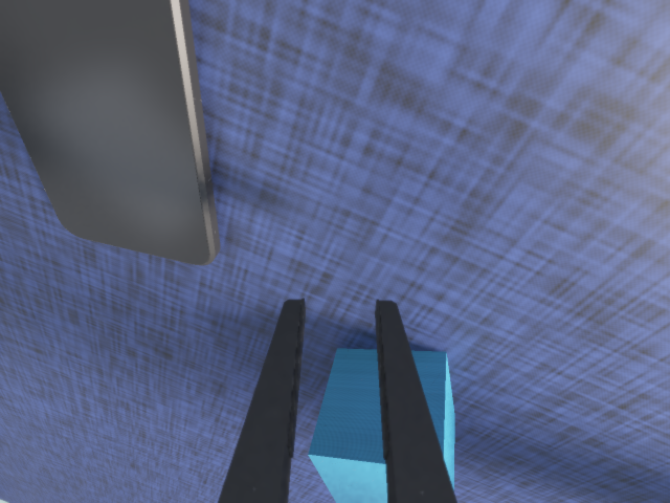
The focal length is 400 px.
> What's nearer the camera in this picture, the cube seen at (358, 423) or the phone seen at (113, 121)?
phone
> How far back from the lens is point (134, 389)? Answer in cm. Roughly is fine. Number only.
29
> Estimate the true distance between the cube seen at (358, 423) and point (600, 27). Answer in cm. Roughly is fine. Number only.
16
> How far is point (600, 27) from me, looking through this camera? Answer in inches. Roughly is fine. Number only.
4
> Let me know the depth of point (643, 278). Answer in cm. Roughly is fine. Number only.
14
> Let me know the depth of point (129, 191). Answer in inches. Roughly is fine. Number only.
6
